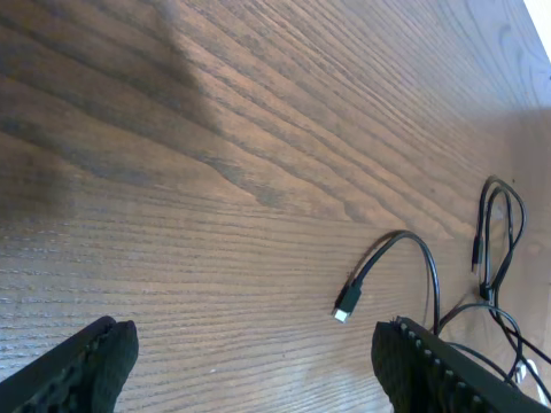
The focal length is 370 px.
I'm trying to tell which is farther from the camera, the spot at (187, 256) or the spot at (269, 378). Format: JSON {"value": "spot at (269, 378)"}
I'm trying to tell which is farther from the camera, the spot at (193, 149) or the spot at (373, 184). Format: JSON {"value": "spot at (373, 184)"}
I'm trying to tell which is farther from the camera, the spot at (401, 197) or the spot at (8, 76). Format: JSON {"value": "spot at (401, 197)"}
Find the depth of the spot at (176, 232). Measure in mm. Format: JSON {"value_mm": 160}
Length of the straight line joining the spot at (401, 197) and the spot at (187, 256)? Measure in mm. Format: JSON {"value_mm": 205}
